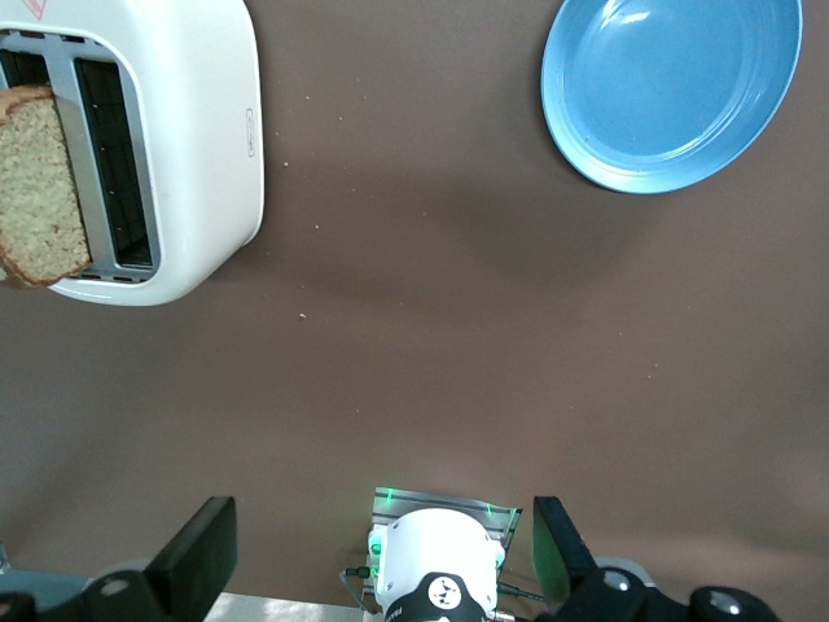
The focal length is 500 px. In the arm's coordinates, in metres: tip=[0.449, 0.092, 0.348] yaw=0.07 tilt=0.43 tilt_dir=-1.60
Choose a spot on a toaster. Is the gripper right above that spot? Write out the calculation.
Toaster: pixel (153, 78)
Spot straight below the gripper: (423, 197)
Gap right in the picture ~ -0.149 m
Gap up in the picture ~ 0.116 m
Picture right, in the arm's axes = (cos(yaw), sin(yaw)) = (cos(0.07), sin(0.07)) = (0.998, 0.070)
Picture up, in the arm's axes = (-sin(yaw), cos(yaw)) = (-0.070, 0.998)
Move = gap right * picture right + gap up * picture up = -0.149 * (0.998, 0.070) + 0.116 * (-0.070, 0.998) = (-0.157, 0.105) m
Target = tip + move = (0.449, 0.092) + (-0.157, 0.105) = (0.292, 0.197) m
Length of the move = sqrt((-0.157)**2 + 0.105**2) = 0.189 m
Lined up (within 0.02 m)? 0.189 >= 0.02, so no
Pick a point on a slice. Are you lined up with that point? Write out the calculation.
Slice: pixel (44, 249)
Spot straight below the gripper: (423, 197)
Gap right in the picture ~ -0.223 m
Gap up in the picture ~ 0.026 m (measured in the arm's xy plane; from this camera angle, the point appears below the landing spot)
Picture right, in the arm's axes = (cos(yaw), sin(yaw)) = (cos(0.07), sin(0.07)) = (0.998, 0.070)
Picture up, in the arm's axes = (-sin(yaw), cos(yaw)) = (-0.070, 0.998)
Move = gap right * picture right + gap up * picture up = -0.223 * (0.998, 0.070) + 0.026 * (-0.070, 0.998) = (-0.224, 0.010) m
Target = tip + move = (0.449, 0.092) + (-0.224, 0.010) = (0.225, 0.102) m
Length of the move = sqrt((-0.224)**2 + 0.010**2) = 0.224 m
Lined up (within 0.02 m)? 0.224 >= 0.02, so no
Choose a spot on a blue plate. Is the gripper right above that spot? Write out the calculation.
Blue plate: pixel (661, 90)
Spot straight below the gripper: (423, 197)
Gap right in the picture ~ 0.202 m
Gap up in the picture ~ 0.092 m
Picture right, in the arm's axes = (cos(yaw), sin(yaw)) = (cos(0.07), sin(0.07)) = (0.998, 0.070)
Picture up, in the arm's axes = (-sin(yaw), cos(yaw)) = (-0.070, 0.998)
Move = gap right * picture right + gap up * picture up = 0.202 * (0.998, 0.070) + 0.092 * (-0.070, 0.998) = (0.195, 0.106) m
Target = tip + move = (0.449, 0.092) + (0.195, 0.106) = (0.644, 0.198) m
Length of the move = sqrt(0.195**2 + 0.106**2) = 0.222 m
Lined up (within 0.02 m)? 0.222 >= 0.02, so no
